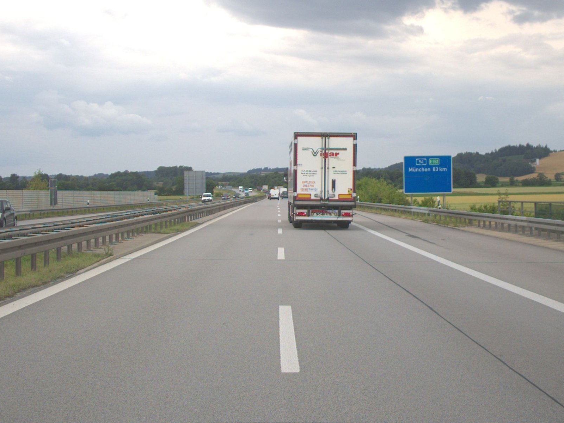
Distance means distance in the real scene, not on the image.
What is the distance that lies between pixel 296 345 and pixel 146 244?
21557 mm

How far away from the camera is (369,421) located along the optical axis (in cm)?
828

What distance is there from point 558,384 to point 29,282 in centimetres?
1138

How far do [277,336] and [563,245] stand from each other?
23.8m

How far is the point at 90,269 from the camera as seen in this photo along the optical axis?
23368 millimetres

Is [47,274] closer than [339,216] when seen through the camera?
Yes

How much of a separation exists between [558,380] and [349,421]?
8.65 ft

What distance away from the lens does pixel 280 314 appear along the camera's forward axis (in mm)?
15432

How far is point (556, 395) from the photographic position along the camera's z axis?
30.4 feet

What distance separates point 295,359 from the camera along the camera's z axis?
11.2 m

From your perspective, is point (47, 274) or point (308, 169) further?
point (308, 169)

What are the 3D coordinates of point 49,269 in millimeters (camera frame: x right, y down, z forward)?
(-4414, 1094, 22937)

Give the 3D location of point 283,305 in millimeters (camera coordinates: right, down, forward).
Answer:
(29, 1282, 16612)

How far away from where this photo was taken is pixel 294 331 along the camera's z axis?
13.5 meters

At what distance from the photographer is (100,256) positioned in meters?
26.0

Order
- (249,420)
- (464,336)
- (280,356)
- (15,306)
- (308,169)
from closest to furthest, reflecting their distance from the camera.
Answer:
(249,420) → (280,356) → (464,336) → (15,306) → (308,169)

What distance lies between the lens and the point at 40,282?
1942cm

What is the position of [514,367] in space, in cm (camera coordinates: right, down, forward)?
(207, 138, 1079)

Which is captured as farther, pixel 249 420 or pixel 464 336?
pixel 464 336

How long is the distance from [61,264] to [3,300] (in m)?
7.80

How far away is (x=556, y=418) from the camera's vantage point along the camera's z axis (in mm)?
8289

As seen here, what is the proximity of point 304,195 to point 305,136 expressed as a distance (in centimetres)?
234

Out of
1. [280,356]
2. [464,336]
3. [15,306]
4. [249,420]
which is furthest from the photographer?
[15,306]
